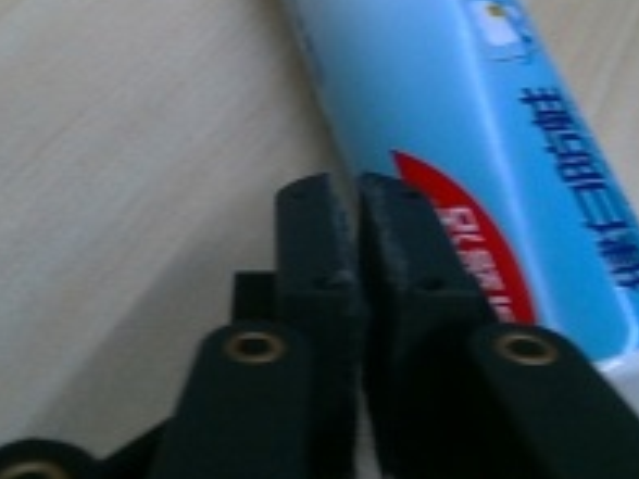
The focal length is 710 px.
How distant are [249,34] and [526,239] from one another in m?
0.077

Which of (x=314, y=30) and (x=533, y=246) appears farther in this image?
(x=314, y=30)

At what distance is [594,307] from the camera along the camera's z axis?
8.7cm

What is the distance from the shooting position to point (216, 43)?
138 millimetres

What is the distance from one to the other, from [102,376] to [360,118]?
0.058m

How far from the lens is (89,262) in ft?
0.391

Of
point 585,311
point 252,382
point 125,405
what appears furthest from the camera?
point 125,405

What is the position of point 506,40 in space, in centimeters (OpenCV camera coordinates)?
(2.6, -2.8, 10.0)

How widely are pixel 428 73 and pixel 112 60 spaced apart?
0.199 ft

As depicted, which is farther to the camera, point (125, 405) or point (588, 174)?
point (125, 405)

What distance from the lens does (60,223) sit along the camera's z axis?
12.0 cm

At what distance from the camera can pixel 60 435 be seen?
0.110 meters

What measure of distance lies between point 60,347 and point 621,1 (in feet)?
0.461

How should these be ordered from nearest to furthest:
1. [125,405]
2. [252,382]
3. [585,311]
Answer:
[252,382] → [585,311] → [125,405]

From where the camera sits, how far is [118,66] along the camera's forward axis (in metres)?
0.132

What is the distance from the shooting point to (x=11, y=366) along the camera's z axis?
0.112 metres

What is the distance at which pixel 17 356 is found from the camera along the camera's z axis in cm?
11.2

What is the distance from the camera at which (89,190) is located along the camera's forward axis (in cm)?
12.3

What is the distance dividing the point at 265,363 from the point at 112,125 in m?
0.076

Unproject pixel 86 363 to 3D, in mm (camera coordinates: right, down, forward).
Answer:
(-38, 20, 114)

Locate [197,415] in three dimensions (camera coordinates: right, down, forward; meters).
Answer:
(-0.011, 0.015, 0.061)

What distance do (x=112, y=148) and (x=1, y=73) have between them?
1.01 inches

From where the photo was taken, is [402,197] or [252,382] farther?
[402,197]
